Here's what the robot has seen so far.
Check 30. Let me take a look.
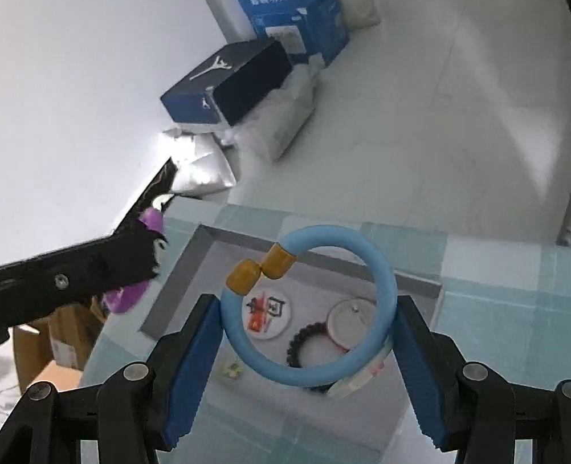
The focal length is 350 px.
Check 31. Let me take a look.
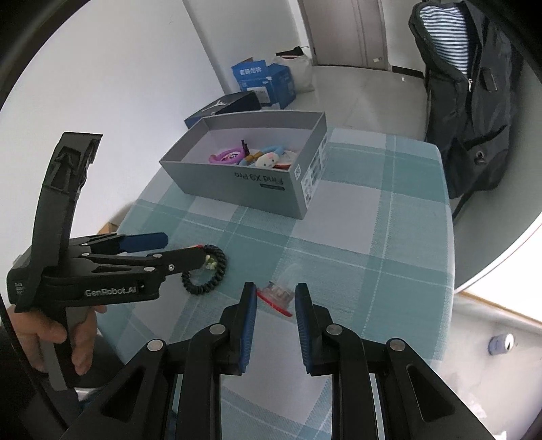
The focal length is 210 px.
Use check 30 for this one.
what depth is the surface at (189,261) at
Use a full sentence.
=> The distance between the lens and the surface at (189,261) is 10.2 inches.
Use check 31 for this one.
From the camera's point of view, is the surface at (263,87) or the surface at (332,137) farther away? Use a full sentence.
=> In terms of distance to the camera, between the surface at (332,137) and the surface at (263,87) the larger belongs to the surface at (263,87).
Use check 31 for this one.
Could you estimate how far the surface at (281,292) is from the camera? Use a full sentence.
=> Relative to the camera, the surface at (281,292) sits at a depth of 5.0 inches.
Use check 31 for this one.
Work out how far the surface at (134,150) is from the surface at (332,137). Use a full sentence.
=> Taking depth into account, the surface at (134,150) and the surface at (332,137) are 37.9 inches apart.
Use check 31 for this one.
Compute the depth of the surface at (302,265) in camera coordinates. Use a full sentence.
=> The camera sees the surface at (302,265) at a depth of 6.9 inches.
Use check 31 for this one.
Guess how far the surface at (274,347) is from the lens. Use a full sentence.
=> The scene depth at the surface at (274,347) is 5.7 inches.
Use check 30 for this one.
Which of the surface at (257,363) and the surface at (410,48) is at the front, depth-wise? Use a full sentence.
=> For the surface at (257,363) versus the surface at (410,48), closer to the camera is the surface at (257,363).
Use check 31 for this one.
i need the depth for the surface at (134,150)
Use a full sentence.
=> The surface at (134,150) appears at a camera distance of 30.5 inches.
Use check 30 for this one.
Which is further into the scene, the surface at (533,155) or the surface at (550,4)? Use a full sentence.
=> Looking at the surface at (533,155) and the surface at (550,4), the one further back is the surface at (550,4).
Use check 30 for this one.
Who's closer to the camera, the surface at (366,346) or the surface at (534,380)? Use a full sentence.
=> Between the surface at (366,346) and the surface at (534,380), the one closer to the camera is the surface at (366,346).
